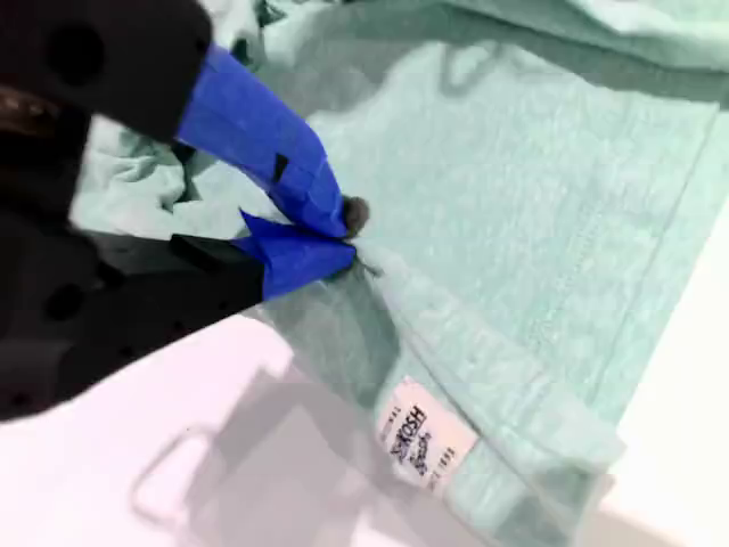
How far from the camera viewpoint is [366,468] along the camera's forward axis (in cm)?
13.2

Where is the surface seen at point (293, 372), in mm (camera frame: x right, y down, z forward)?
(-30, 37, 150)

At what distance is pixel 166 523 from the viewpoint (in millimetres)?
153

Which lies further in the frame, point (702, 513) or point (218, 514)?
point (218, 514)

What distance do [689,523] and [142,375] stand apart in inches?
6.49

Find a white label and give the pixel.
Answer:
(424, 442)

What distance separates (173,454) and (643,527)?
5.26 inches

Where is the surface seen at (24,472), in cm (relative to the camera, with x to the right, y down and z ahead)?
(-13.5, 8.5, 18.6)

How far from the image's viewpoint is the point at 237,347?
16.2 cm

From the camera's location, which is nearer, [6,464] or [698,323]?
[698,323]

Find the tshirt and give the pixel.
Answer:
[524,194]

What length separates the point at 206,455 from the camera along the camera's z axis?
15.4cm

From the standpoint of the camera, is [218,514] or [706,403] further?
[218,514]

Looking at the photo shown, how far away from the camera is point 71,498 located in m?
0.173

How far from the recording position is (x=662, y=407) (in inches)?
4.20

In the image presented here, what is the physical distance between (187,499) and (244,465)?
23 millimetres

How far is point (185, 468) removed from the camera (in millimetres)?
156

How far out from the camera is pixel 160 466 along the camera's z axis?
6.33 inches

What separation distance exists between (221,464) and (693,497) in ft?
0.404
